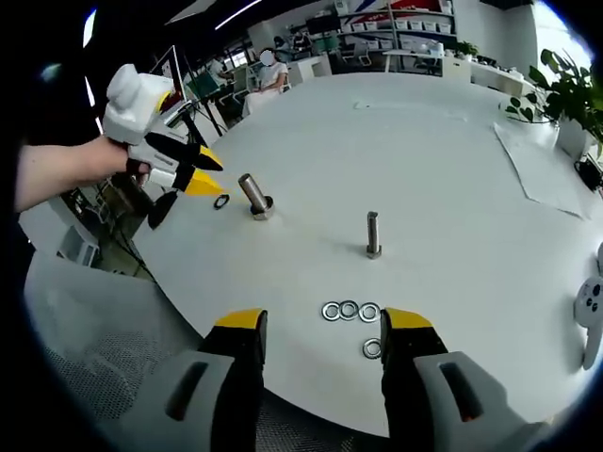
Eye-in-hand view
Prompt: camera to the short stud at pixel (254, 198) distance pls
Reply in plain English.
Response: Its depth is about 25.2 cm.

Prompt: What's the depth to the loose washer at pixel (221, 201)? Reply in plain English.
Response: The depth is 33.7 cm.

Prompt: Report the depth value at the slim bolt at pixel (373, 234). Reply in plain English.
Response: Roughly 17.3 cm from the viewpoint.

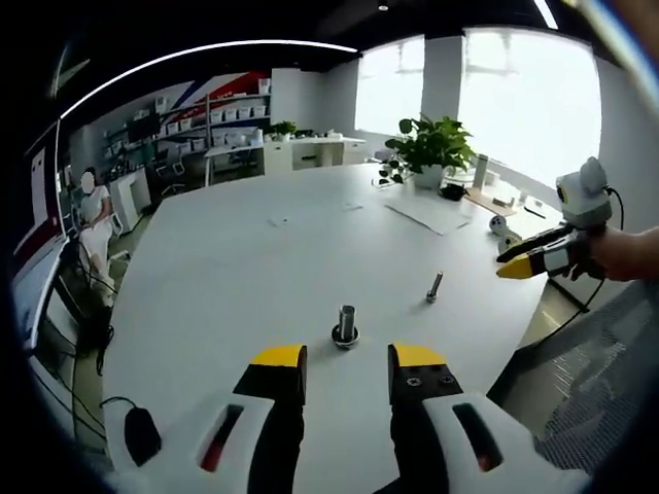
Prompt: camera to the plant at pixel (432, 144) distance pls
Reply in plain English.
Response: Its depth is about 79.1 cm.

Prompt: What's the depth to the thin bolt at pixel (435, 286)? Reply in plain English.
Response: The depth is 33.3 cm.

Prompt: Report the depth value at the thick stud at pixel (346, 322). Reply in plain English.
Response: Roughly 25.2 cm from the viewpoint.

